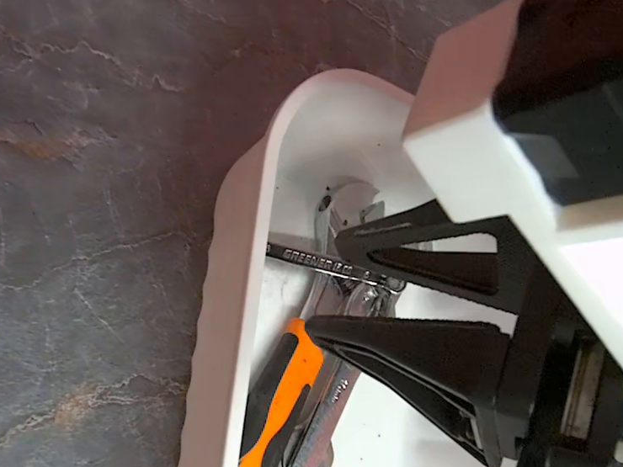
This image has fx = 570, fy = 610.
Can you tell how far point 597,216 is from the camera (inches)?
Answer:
5 in
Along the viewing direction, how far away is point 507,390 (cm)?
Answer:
16 cm
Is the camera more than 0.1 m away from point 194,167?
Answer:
yes
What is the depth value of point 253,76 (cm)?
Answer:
30 cm
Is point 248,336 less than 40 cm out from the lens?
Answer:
yes
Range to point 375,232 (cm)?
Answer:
22 cm
